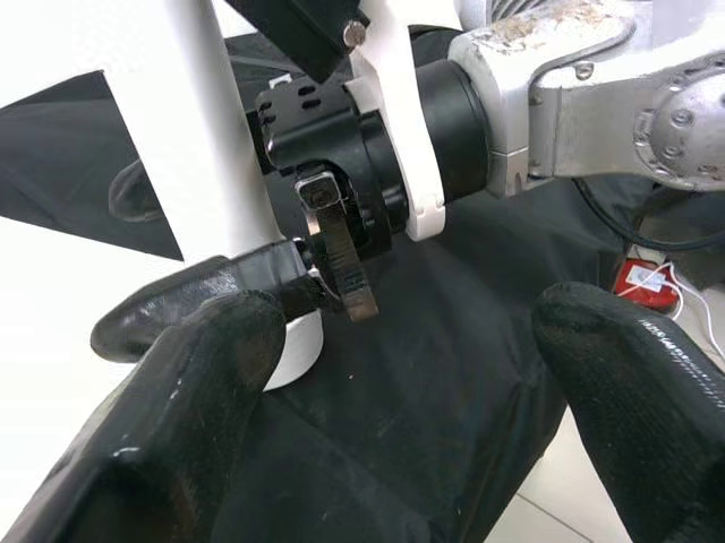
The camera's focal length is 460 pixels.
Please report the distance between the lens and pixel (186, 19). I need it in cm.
~12.9cm
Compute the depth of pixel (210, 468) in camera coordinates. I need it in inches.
~2.6in
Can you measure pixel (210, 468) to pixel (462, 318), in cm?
~18.4cm
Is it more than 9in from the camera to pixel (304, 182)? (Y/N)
N
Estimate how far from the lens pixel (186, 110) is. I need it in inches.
~5.5in
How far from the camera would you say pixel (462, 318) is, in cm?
~23.6cm
